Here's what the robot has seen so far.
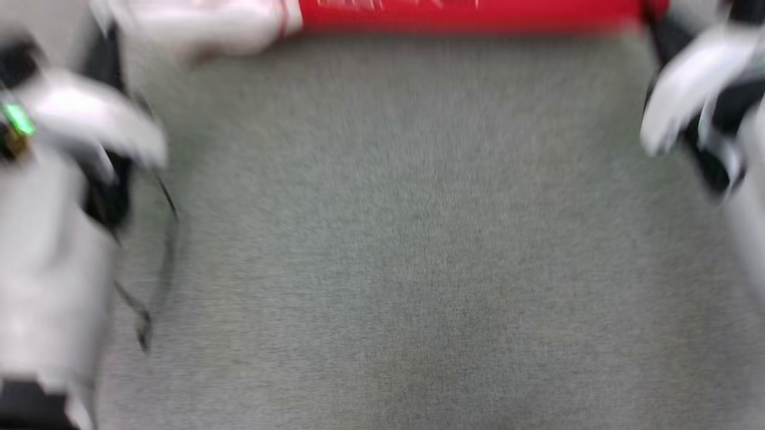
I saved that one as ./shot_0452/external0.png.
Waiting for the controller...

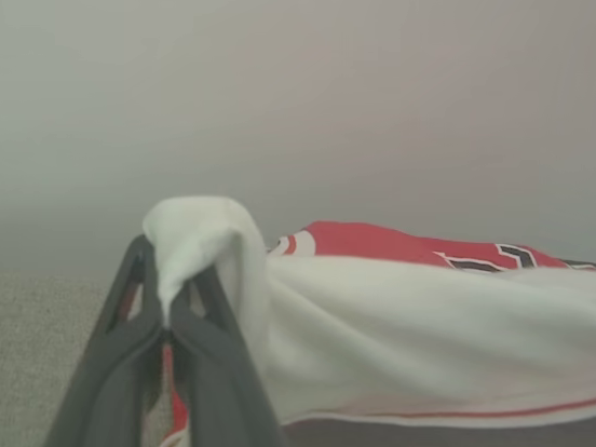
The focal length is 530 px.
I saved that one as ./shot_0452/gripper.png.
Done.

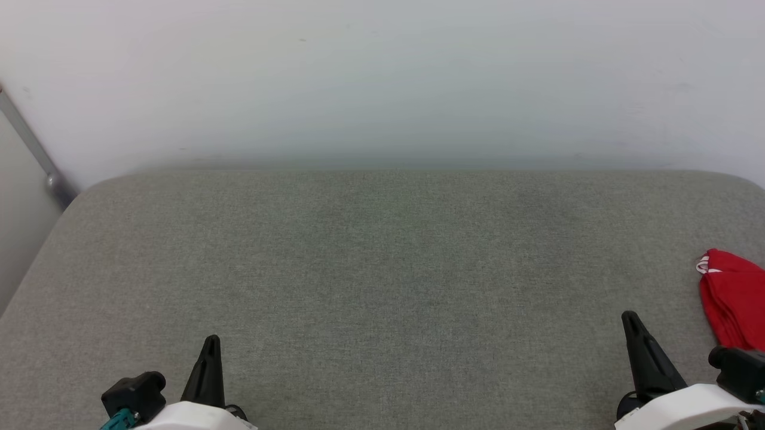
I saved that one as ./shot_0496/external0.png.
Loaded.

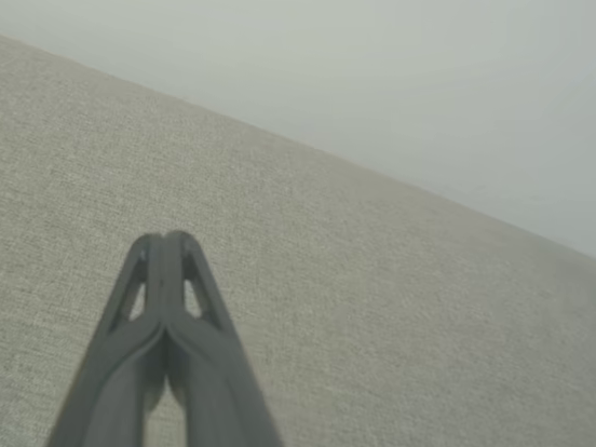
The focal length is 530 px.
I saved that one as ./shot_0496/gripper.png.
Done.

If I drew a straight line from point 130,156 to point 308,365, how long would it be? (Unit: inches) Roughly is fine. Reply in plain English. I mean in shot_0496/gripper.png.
The straight-line distance between point 130,156 and point 308,365 is 7 inches.
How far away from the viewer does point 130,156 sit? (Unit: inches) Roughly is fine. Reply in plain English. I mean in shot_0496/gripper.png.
Point 130,156 is at a depth of 13 inches.
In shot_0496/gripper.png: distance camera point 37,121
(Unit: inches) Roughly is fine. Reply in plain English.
The range from the camera to point 37,121 is 13 inches.
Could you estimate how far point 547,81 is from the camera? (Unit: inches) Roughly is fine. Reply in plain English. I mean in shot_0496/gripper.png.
The camera is separated from point 547,81 by 27 inches.
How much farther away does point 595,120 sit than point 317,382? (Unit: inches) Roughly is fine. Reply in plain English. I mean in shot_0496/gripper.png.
The range offset of point 595,120 beyond point 317,382 is 18 inches.
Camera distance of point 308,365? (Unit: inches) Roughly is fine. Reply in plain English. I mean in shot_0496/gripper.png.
Point 308,365 sits 10 inches from the camera.
